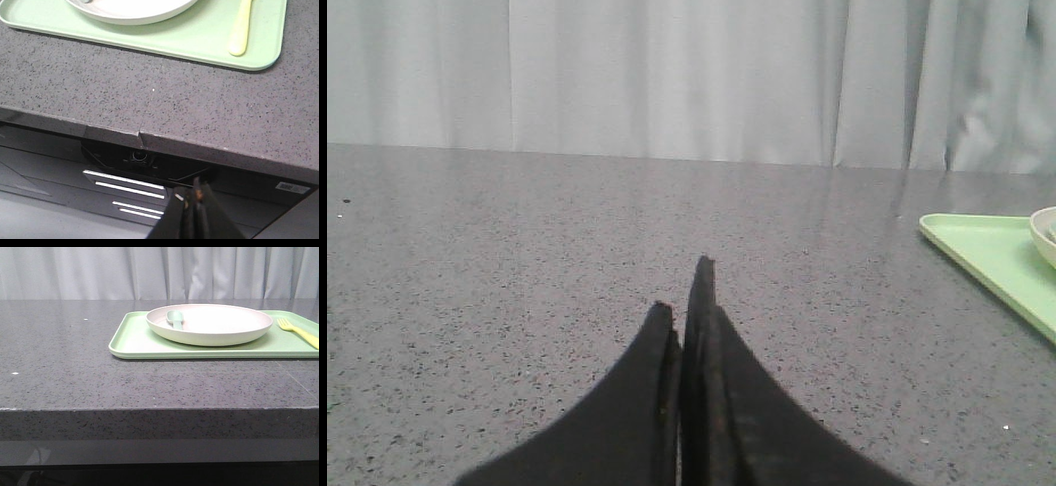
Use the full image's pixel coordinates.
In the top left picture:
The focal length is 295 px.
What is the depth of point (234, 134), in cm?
32.3
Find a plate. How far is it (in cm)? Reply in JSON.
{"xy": [134, 5], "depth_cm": 41.4}
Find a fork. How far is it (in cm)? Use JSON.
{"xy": [242, 21], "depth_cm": 39.3}
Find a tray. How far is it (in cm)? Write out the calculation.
Pixel: (195, 39)
Edge pixels: (30, 30), (283, 30)
Size in pixels = 283 - 30 = 253 px
Actual size: about 32.8 cm
Depth = focal length * actual size / size in pixels = 295 * 32.8 / 253 = 38.2 cm
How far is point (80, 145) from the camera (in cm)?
45.7
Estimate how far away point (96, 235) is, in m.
1.071
